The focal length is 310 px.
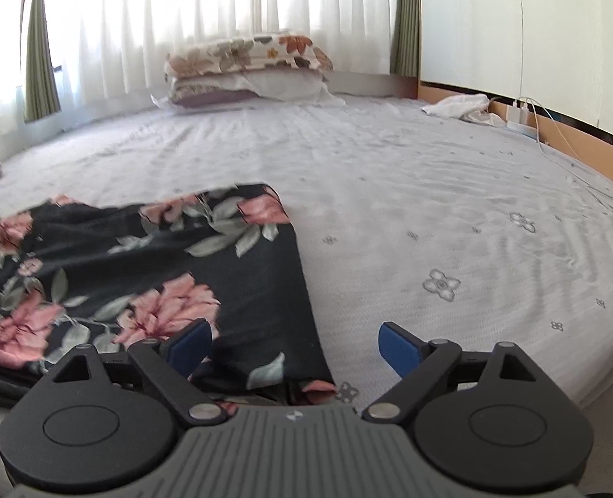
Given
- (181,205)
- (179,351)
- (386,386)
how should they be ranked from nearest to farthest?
(179,351) < (386,386) < (181,205)

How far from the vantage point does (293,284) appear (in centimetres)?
18.4

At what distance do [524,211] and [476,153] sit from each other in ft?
0.955

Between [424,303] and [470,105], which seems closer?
[424,303]

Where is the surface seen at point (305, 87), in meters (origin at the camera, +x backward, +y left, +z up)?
(-1.152, -0.001, 0.673)

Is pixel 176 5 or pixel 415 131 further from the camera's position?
pixel 176 5

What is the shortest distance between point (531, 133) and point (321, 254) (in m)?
0.967

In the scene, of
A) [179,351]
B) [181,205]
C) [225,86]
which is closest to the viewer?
[179,351]

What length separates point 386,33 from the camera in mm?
1440

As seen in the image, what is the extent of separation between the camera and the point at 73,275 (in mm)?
201

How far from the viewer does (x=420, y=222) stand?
0.298 metres

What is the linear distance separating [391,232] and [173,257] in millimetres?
193

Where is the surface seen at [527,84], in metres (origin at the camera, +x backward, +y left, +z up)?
(-0.777, -0.810, 0.594)

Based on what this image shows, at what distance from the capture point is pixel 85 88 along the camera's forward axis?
4.083 ft

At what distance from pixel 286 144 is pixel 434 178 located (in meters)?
0.295

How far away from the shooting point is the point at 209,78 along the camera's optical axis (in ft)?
3.449

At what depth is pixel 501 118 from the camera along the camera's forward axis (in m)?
0.931

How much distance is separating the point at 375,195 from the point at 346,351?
0.771 ft

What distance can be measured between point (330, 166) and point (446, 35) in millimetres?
1323

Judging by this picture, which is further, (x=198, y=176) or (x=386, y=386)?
(x=198, y=176)

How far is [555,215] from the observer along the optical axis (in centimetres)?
31.3

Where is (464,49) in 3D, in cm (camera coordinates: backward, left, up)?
(-104.3, -72.9, 90.5)

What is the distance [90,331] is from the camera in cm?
15.9
